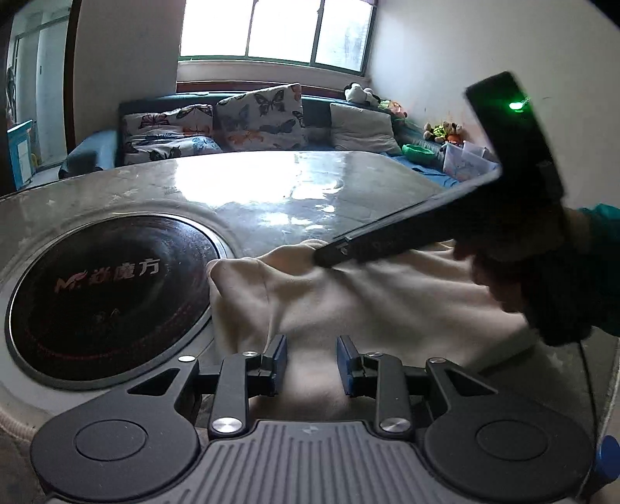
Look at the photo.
Find how much deeper the blue sofa located at (93,155) is than the round dark cooktop located at (105,287) in this image. A rough figure will do.
Answer:
roughly 73 cm
In this photo, does the desk located at (271,194) lie less than 62 cm from the point the shot was taken from?
Answer:
yep
What's the distance to pixel (277,161) from the camera position? A rough figure will do.
Answer:
roughly 53 cm
